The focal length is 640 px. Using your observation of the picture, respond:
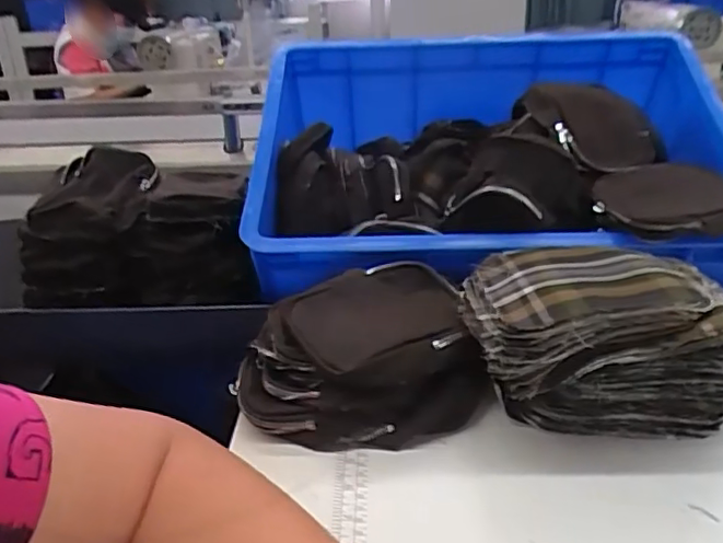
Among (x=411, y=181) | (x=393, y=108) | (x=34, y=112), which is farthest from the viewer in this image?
(x=34, y=112)

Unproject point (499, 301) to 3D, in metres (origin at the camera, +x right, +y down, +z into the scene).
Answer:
(0.101, 0.022, 0.464)

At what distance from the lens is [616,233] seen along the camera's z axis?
585mm

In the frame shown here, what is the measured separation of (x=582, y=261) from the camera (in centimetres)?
48.8

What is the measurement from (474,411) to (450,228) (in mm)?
214

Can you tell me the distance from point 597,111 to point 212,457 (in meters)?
0.62

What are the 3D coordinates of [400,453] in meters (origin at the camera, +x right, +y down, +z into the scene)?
(0.028, 0.128, 0.448)

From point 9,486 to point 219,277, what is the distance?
0.41 metres

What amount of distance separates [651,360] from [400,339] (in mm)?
171

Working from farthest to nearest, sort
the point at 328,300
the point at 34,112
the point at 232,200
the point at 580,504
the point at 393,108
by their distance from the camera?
the point at 34,112 > the point at 393,108 > the point at 232,200 > the point at 328,300 > the point at 580,504

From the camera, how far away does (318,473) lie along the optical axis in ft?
1.43

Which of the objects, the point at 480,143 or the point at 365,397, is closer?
the point at 365,397

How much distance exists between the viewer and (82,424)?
326 mm

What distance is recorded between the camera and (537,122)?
0.70 metres

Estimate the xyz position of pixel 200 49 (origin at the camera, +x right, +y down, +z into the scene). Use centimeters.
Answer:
(-49.4, -68.1, 196.5)

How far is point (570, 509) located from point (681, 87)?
0.60 meters

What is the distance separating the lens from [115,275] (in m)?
0.68

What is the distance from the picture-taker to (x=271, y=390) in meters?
0.48

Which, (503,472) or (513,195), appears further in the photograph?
(513,195)

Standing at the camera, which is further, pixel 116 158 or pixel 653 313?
pixel 116 158

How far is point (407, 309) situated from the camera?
0.52 metres

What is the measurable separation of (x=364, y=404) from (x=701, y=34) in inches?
78.64

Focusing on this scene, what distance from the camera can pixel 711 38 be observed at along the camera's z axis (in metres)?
1.99
